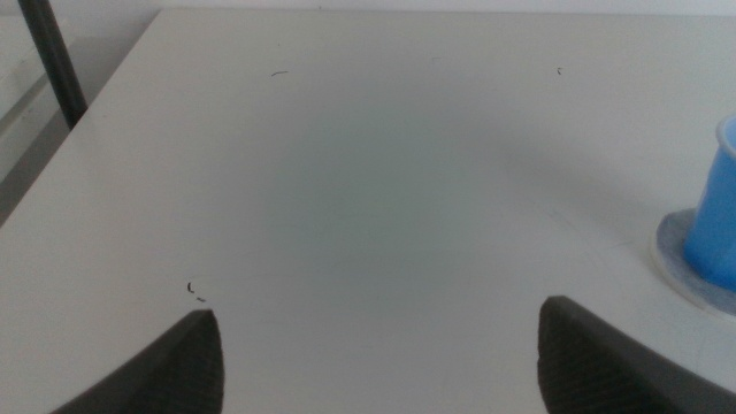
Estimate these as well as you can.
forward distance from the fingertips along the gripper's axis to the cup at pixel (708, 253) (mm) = 149
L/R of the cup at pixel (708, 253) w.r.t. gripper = right
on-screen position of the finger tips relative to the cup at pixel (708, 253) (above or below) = below
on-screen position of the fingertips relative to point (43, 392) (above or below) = above
